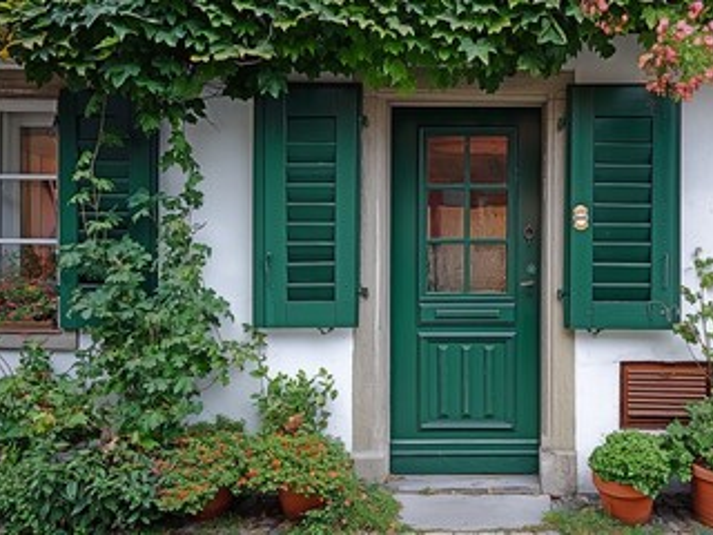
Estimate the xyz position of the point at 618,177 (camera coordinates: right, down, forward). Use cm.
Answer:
(146, -50, 416)

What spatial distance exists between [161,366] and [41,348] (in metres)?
0.80

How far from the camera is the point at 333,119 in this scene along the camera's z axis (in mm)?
4406

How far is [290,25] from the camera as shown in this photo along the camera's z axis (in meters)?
3.79

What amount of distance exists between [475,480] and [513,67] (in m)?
2.40

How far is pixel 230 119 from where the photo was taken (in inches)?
180

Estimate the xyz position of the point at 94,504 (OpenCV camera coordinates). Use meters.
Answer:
(-1.24, 1.15, 4.01)

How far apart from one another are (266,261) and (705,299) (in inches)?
97.8

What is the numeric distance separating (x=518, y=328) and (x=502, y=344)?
13 cm

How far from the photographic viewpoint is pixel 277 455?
4.00m

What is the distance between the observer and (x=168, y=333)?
4247 mm

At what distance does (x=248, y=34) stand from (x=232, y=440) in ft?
6.72

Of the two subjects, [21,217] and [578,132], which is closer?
[578,132]

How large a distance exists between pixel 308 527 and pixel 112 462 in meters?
1.03

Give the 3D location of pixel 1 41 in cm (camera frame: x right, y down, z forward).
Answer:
(-172, -112, 416)

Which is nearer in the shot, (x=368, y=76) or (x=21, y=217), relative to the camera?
(x=368, y=76)

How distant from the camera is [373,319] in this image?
14.8 ft

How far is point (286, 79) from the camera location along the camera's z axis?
13.7ft

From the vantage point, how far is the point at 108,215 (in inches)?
174

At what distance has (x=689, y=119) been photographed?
13.8 ft
